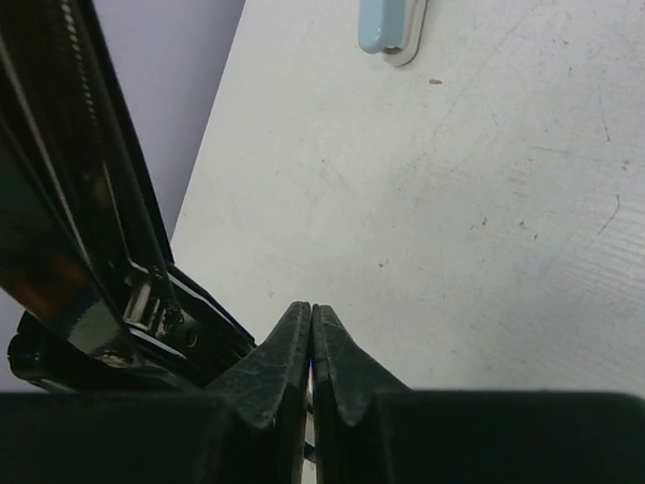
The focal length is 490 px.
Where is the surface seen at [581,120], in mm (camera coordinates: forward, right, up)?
(248, 132, 62)

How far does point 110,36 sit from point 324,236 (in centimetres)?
42.9

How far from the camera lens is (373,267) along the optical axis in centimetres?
34.8

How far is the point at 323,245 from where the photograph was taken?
40.1cm

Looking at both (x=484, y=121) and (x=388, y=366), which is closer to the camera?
(x=484, y=121)

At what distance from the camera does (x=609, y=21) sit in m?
0.247

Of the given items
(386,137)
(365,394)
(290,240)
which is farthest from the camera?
(290,240)

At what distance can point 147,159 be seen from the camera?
2.243 ft

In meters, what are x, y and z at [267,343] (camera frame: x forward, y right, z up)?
(0.106, -0.012, -0.022)

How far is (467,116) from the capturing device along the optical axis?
1.009 ft

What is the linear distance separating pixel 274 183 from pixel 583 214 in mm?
306

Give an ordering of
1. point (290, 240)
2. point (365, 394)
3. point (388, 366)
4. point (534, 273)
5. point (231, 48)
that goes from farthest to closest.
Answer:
point (231, 48), point (290, 240), point (388, 366), point (534, 273), point (365, 394)

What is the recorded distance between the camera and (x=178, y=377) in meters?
0.190

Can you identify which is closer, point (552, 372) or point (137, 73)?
point (552, 372)

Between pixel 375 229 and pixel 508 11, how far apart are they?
162 millimetres

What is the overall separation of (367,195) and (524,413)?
13.37 inches

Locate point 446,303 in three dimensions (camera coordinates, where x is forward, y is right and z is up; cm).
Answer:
(29.2, 7.5, -3.7)

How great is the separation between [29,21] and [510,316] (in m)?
0.243

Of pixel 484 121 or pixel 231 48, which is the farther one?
pixel 231 48

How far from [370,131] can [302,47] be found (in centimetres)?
16.7

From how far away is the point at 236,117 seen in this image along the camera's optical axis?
588mm

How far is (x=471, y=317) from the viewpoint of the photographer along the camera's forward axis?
277 millimetres

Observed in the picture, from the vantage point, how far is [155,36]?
2.113ft
